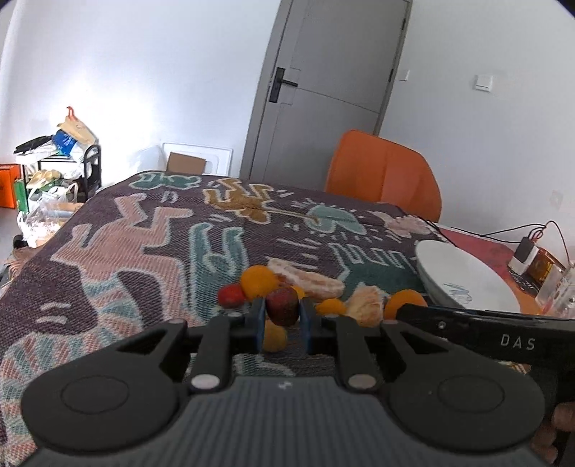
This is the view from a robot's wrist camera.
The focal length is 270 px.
depth diff the woven patterned cloth at pixel (119, 259) - the small dark red fruit at pixel (281, 311): 0.106 meters
depth diff the point at (211, 112) - the point at (435, 104): 0.321 meters
depth diff the point at (119, 119) - the point at (496, 123): 0.569 meters
depth diff the point at (153, 112) - the point at (207, 198): 0.967 meters
the point at (343, 281) depth from viewpoint: 0.308 meters
real distance the small dark red fruit at pixel (281, 311) to the point at (211, 112): 1.627 meters
